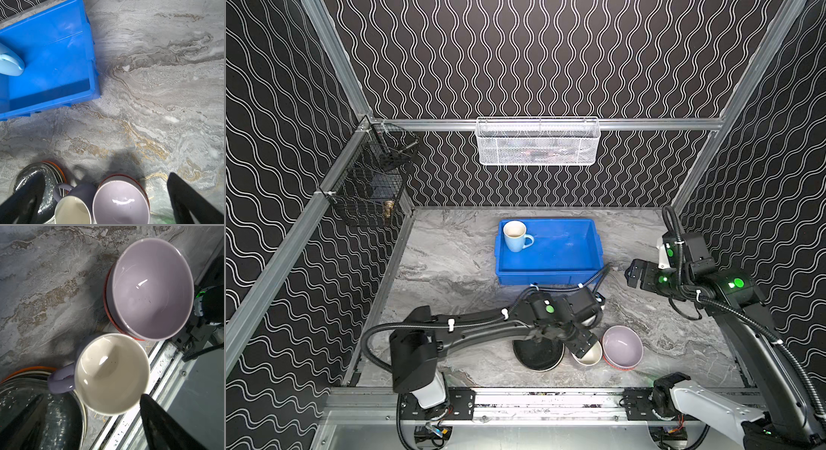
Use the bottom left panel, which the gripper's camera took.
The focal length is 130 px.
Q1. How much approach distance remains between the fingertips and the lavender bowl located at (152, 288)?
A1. Roughly 14.2 cm ahead of the tips.

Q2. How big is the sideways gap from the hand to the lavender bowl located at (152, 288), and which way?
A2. Best guess: 9.4 cm right.

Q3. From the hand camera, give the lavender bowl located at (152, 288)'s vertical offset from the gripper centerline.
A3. Approximately 5.6 cm up.

